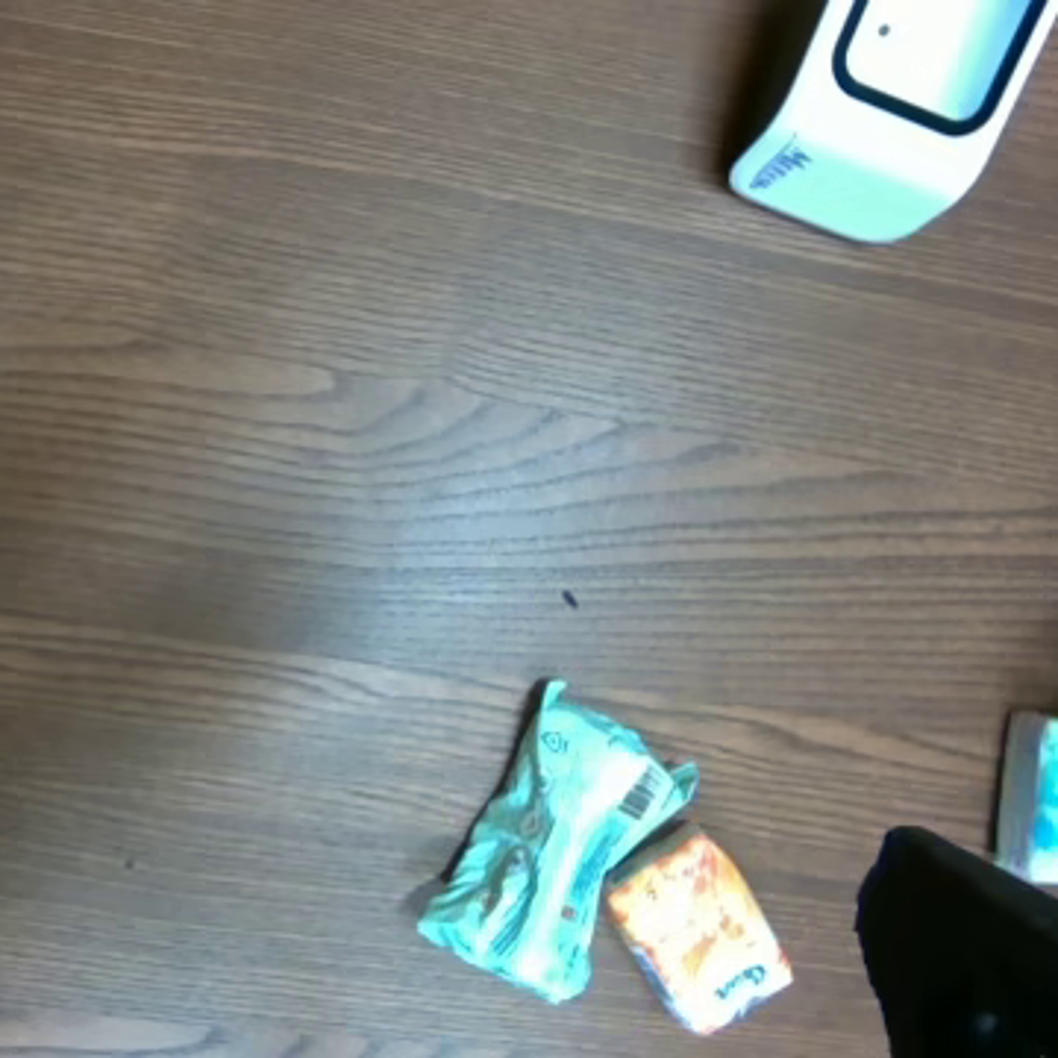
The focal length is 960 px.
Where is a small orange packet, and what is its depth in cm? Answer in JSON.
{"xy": [683, 909], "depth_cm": 40.3}
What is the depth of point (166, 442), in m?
0.402
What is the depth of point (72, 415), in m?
0.397
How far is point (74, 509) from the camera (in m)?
0.397
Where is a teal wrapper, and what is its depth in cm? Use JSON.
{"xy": [586, 797], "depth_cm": 39.6}
